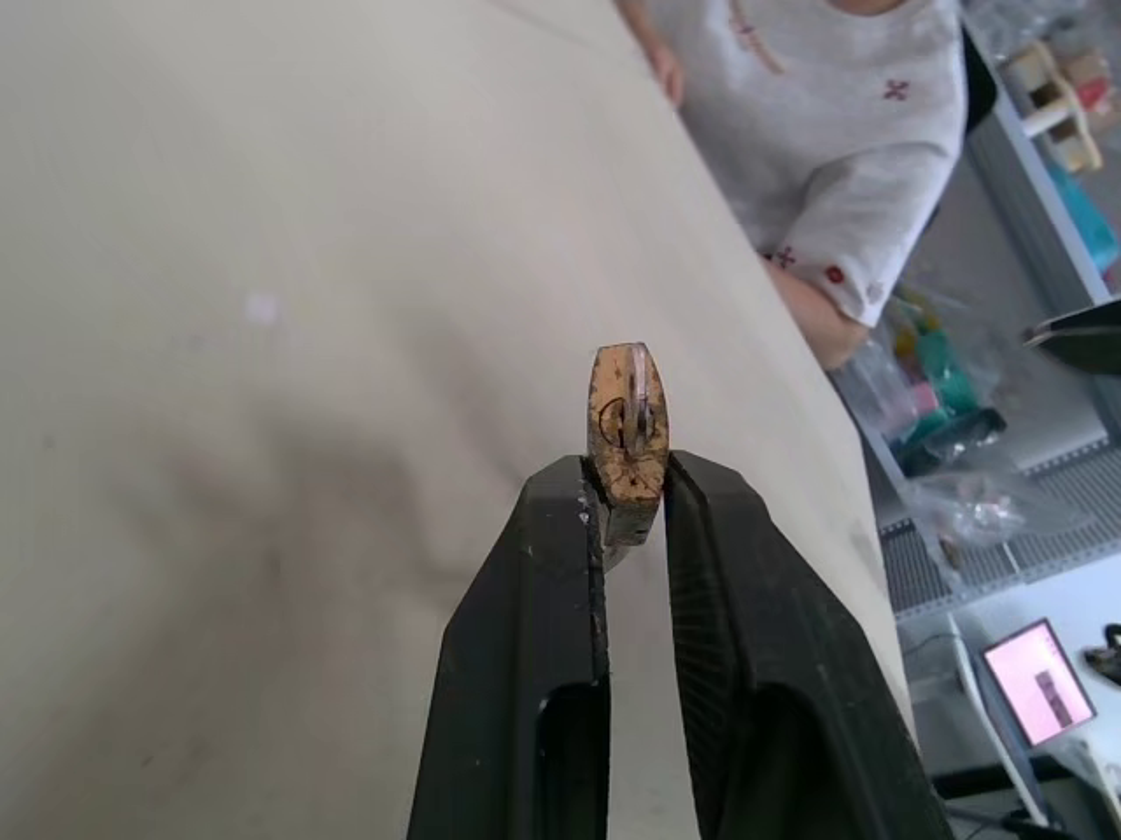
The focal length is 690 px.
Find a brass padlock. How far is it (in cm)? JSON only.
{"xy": [626, 429], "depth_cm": 9.8}
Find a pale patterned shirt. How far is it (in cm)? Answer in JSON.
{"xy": [841, 123], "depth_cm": 73.8}
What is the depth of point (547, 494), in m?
0.086
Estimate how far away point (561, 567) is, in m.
0.070
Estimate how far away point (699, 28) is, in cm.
75.4
